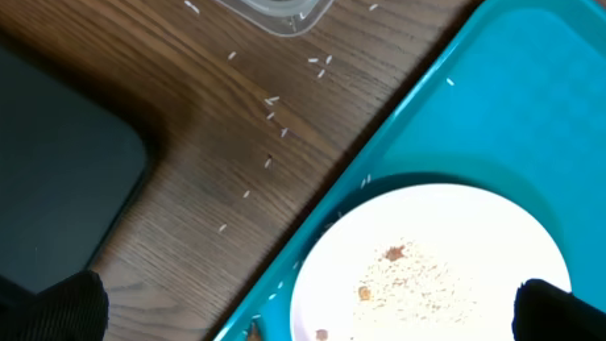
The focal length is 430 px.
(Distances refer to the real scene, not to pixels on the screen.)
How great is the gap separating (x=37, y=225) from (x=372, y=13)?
26.0cm

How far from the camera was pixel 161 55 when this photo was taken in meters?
0.27

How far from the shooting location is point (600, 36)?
252mm

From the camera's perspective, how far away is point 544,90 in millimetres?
267

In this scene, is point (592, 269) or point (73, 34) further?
point (592, 269)

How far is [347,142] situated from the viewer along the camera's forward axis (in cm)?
28.0

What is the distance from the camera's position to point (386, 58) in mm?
266

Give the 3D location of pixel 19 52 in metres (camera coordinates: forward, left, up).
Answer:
(0.267, 0.179, 0.075)

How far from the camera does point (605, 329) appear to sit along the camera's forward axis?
0.231 ft

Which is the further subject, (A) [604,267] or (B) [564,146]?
(A) [604,267]

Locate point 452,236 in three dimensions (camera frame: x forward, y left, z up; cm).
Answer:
(28.7, -10.0, -4.4)

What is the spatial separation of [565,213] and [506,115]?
0.08 m

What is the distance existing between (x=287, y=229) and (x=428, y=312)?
11.3 centimetres

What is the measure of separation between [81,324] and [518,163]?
0.27 m

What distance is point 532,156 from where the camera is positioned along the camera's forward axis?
279 millimetres

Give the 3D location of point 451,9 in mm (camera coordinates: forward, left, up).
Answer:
(258, -92, 100)

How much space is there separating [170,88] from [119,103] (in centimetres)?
3.5

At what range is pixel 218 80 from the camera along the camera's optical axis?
0.888 ft

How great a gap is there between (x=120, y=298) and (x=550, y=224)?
0.998 feet

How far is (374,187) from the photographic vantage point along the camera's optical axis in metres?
0.28
